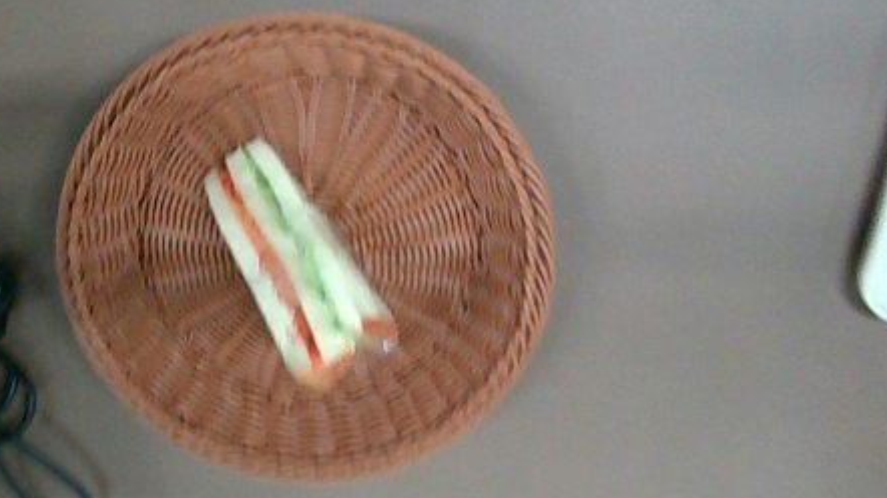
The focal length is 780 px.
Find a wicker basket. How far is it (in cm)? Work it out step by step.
Location: (482, 139)
Edge pixels: (57, 247), (554, 247)
Size in the image = 554 - 57 = 497 px
True size ~ 29.5 cm
Depth = focal length * true size / size in the image = 780 * 29.5 / 497 = 46.3 cm
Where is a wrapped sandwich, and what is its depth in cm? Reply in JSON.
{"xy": [298, 262], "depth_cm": 41.9}
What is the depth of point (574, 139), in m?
0.485
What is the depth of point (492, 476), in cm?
56.9
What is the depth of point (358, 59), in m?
0.438
